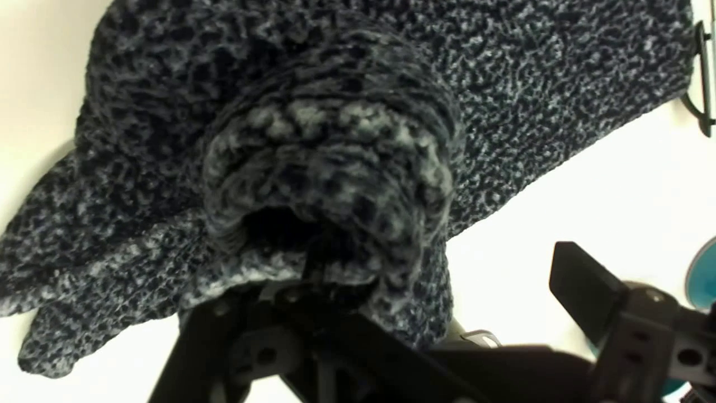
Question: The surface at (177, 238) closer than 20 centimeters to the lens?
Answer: No.

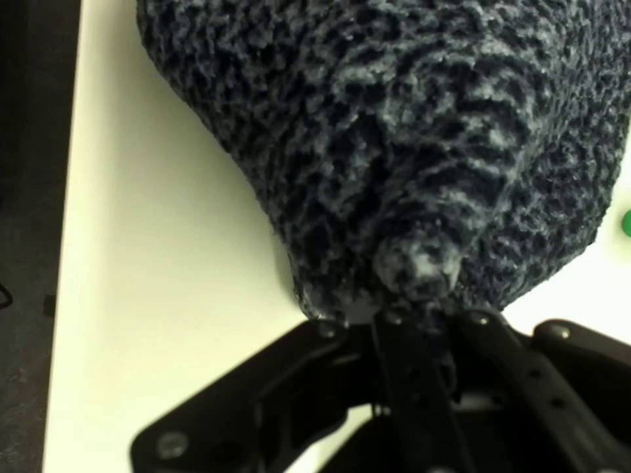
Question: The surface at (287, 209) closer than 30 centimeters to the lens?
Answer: Yes.

